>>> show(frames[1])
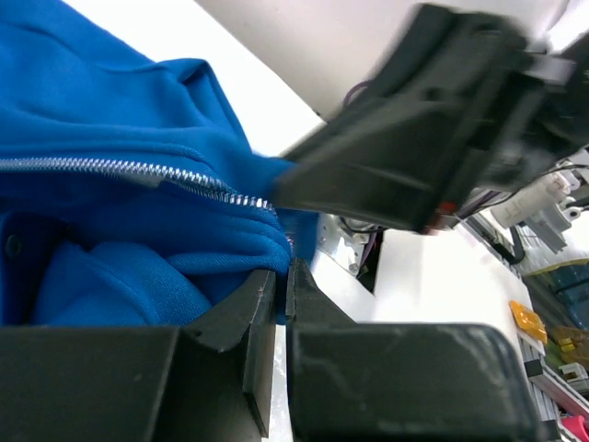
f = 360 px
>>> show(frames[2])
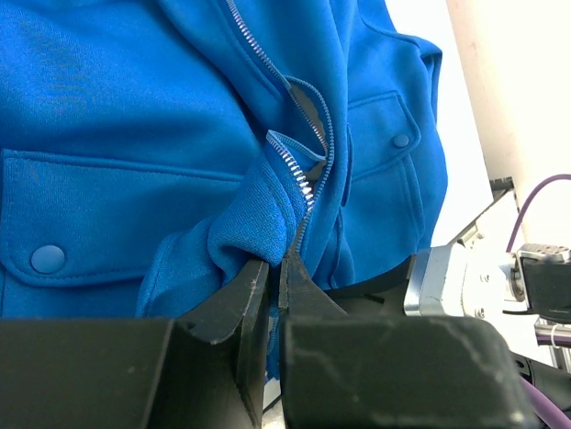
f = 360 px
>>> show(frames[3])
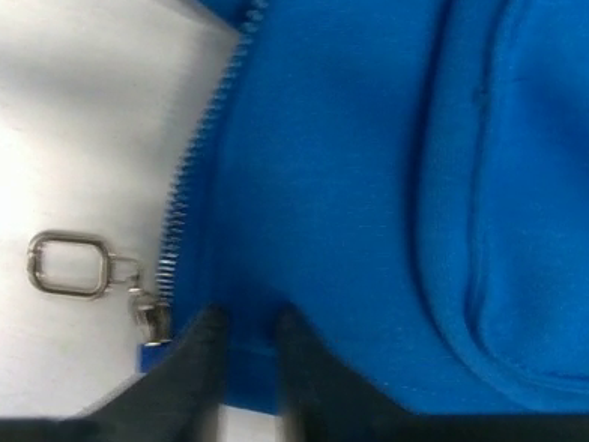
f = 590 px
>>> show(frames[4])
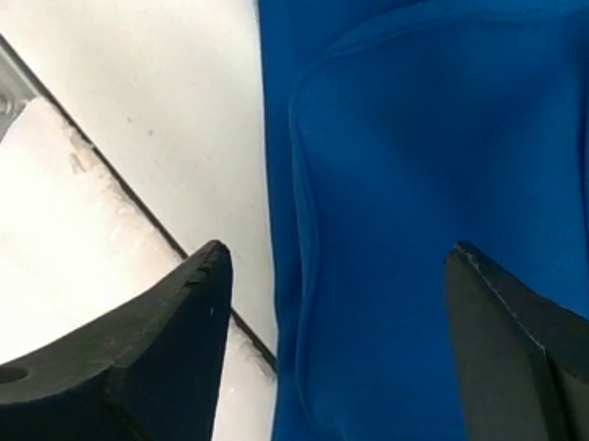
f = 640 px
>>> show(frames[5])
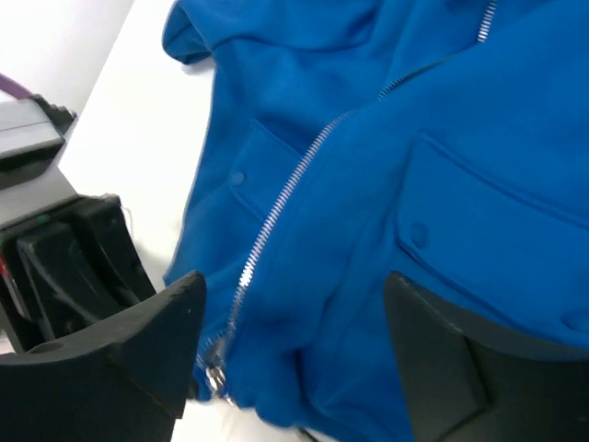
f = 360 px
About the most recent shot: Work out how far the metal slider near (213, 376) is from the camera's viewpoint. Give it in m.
about 0.205 m
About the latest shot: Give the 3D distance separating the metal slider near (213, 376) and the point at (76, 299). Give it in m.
about 0.084 m
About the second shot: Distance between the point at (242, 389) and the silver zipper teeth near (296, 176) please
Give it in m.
about 0.084 m
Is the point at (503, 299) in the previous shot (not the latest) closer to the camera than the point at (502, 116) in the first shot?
yes
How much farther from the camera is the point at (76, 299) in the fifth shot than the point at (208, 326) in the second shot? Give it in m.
0.113 m
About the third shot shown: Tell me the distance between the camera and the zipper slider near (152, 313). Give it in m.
about 0.146 m
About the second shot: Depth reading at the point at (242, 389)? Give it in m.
about 0.076 m
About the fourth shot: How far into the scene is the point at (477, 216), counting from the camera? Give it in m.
about 0.207 m
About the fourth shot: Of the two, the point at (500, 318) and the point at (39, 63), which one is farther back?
the point at (39, 63)
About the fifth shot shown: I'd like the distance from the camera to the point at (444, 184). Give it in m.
about 0.231 m
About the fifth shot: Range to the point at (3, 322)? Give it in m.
about 0.193 m
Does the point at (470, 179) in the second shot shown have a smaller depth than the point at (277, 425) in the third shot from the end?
no
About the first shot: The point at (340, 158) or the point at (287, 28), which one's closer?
the point at (340, 158)
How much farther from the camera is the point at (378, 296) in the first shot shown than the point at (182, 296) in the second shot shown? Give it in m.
0.372 m
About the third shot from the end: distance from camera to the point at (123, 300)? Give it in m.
about 0.149 m
